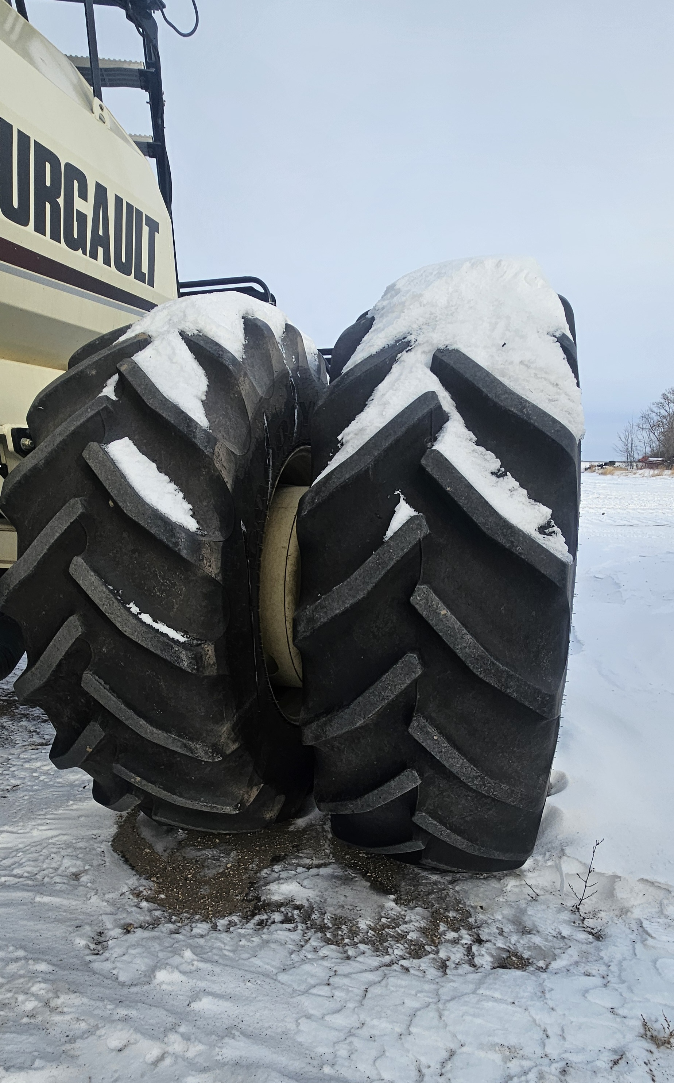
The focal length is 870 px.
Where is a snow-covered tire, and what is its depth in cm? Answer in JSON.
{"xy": [434, 618], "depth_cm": 213.1}
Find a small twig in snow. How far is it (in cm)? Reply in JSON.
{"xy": [585, 880], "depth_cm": 253.3}
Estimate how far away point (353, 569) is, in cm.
224.2
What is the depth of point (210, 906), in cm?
247.0
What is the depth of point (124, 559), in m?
2.285
